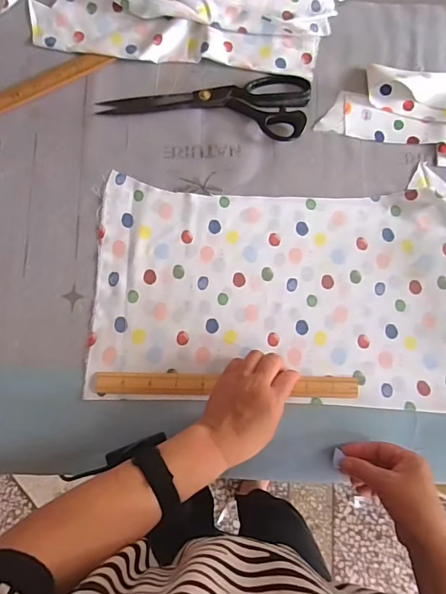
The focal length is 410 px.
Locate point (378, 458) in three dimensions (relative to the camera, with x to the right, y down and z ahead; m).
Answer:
(0.187, 0.194, 0.497)

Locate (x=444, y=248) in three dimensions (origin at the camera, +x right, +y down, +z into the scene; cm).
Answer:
(31.2, -6.9, 58.3)

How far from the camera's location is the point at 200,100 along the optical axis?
1.955 ft

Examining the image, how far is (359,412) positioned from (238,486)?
88.5 centimetres

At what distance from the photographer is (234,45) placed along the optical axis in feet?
2.011

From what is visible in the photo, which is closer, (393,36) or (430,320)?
(430,320)

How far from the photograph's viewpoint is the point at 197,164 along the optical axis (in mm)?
582

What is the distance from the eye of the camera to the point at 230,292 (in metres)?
0.554

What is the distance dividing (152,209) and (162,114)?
0.472 feet

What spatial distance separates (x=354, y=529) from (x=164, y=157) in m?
1.302

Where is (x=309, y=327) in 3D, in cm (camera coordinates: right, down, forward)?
(11.5, 4.0, 55.3)

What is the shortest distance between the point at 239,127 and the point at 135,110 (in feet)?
0.503

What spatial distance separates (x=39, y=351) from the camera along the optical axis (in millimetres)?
533

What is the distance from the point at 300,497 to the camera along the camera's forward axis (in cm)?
131.9

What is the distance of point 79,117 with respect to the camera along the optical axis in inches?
23.22

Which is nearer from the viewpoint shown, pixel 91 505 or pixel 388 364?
pixel 91 505

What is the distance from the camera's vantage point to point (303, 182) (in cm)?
58.3

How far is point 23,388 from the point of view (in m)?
0.521

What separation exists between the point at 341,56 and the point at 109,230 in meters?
0.433

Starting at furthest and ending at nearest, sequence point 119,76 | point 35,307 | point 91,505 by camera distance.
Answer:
point 119,76 > point 35,307 > point 91,505

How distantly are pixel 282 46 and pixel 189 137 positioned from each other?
203mm

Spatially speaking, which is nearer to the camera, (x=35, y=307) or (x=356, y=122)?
(x=35, y=307)

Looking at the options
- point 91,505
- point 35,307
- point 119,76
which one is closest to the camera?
point 91,505
